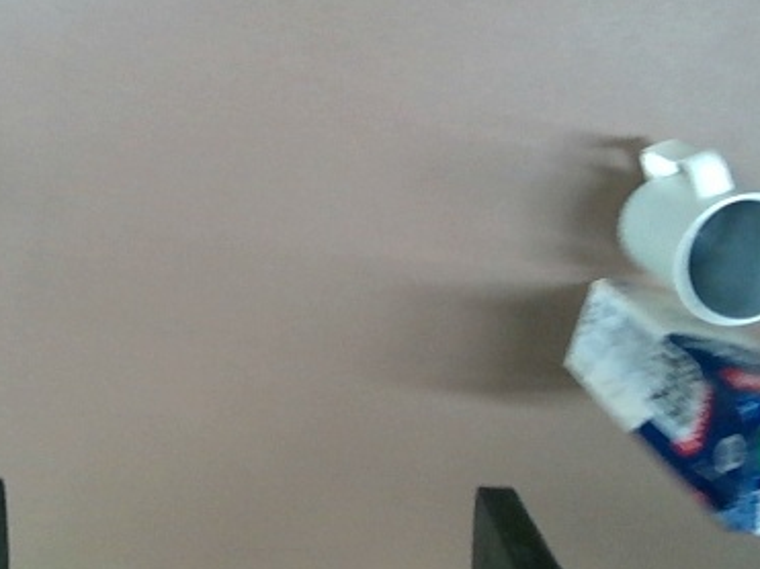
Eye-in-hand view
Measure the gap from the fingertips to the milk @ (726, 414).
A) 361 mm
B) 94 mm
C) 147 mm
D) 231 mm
A
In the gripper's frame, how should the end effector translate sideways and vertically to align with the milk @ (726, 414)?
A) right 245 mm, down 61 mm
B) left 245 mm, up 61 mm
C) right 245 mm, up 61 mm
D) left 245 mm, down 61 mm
A
